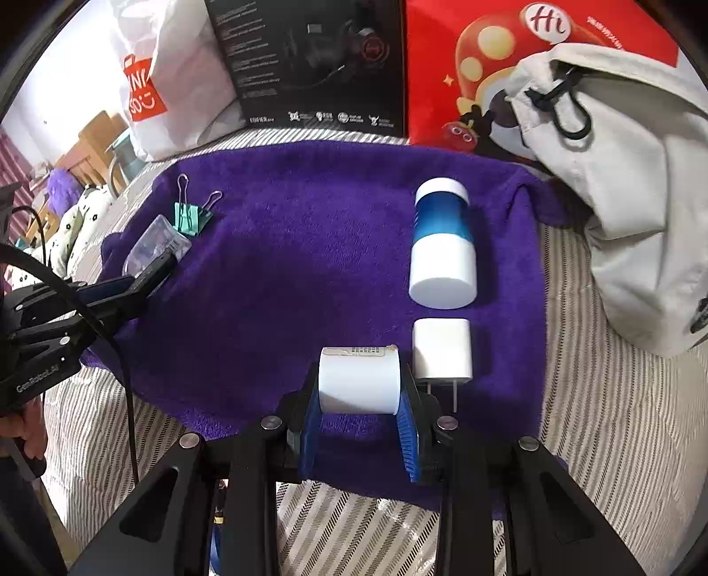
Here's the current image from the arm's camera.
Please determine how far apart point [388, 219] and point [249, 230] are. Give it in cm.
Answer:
about 10.6 centimetres
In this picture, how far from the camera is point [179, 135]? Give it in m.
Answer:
about 0.250 metres
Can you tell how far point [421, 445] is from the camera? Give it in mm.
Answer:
about 67 millimetres
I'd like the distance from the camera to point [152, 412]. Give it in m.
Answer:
about 0.142 metres
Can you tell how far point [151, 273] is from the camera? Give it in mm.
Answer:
about 145 millimetres
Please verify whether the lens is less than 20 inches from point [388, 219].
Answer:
yep
